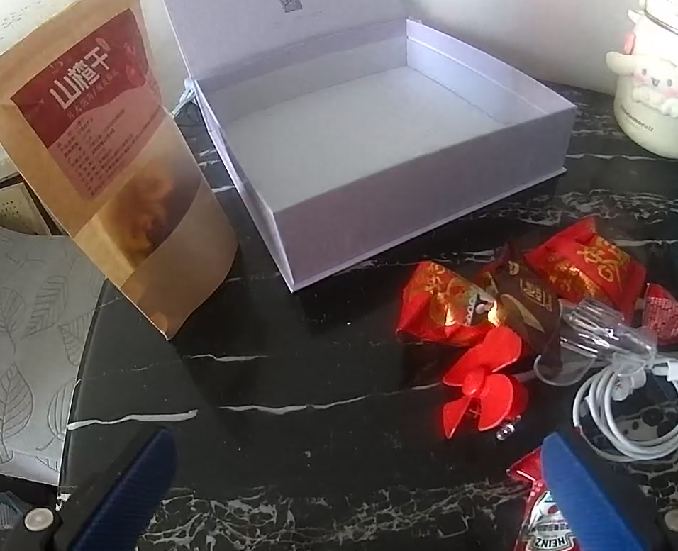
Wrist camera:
Checking: how far is the surface at 481,310 from the surface at 243,225?
Options: 29.3 cm | 49.3 cm | 17.4 cm
17.4 cm
Work out how far the surface at 495,272 is from the camera's viewpoint.
Options: 12.7 cm | 20.8 cm | 7.8 cm
20.8 cm
Could you check which is nearer to the camera, the surface at 266,164 or the surface at 481,310?
Options: the surface at 266,164 | the surface at 481,310
the surface at 481,310
Is the camera closer to the surface at 406,213 than to the surface at 243,225?
Options: No | Yes
Yes
Estimate how far the surface at 495,272 lies from the surface at 291,407 in the physical scene.
Options: 12.1 cm | 37.4 cm | 21.3 cm
12.1 cm
How far from the camera would you say the surface at 291,407 is?
Options: 52.0 cm | 32.7 cm | 13.0 cm | 20.6 cm
20.6 cm
